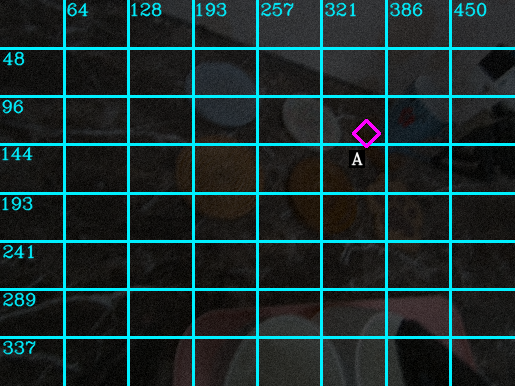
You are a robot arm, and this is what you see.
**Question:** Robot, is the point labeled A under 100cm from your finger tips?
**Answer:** Yep.

